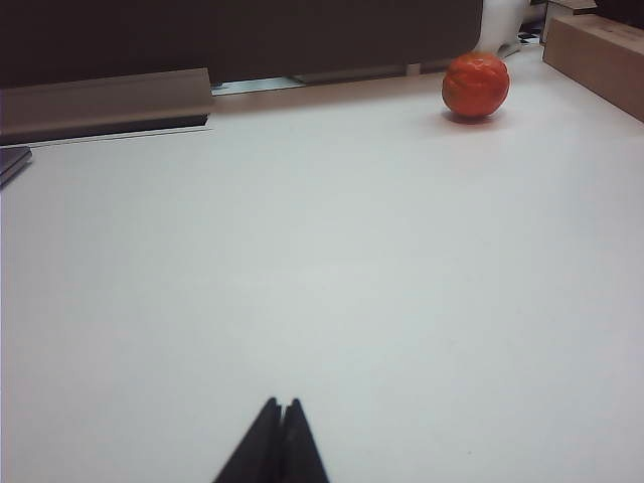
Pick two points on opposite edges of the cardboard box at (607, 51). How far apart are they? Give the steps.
Physical size ≈ 10.3 cm
Edge pixels: (586, 87), (624, 24)
Size in the image = √((624 − 586)² + (87 − 24)²) = 74 px
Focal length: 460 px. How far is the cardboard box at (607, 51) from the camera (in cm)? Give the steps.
Distance from the camera = focal length × physical size / size in the image = 460 × 10.3 / 74 = 64.0 cm
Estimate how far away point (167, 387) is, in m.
0.27
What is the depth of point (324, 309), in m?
0.31
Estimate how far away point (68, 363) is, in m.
0.29
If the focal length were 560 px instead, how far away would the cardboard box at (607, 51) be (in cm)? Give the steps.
Distance from the camera = focal length × physical size / size in the image = 560 × 10.3 / 74 = 77.9 cm
